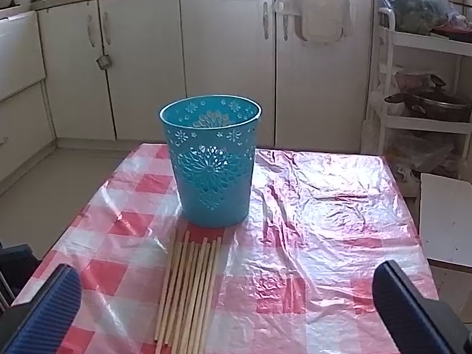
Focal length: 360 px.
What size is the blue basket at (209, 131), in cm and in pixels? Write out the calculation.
Physical size: about 19.3 cm
Opposite edges: (206, 95), (236, 223)
Size in pixels = sqrt((236 - 206)^2 + (223 - 95)^2) = 131 px
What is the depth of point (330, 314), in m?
0.351
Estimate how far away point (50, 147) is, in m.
1.677
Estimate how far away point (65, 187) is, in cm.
142.5
